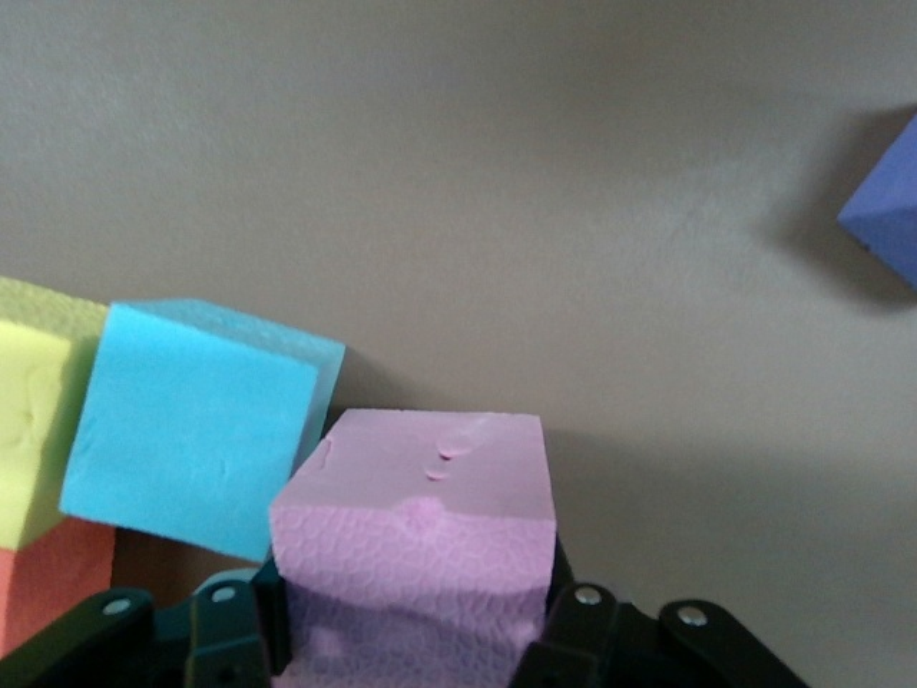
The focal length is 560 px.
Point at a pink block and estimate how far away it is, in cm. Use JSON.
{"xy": [416, 526], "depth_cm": 11.5}
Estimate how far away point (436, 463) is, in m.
0.138
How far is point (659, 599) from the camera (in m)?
0.235
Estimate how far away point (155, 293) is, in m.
0.204
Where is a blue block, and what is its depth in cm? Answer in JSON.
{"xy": [205, 394], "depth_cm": 15.3}
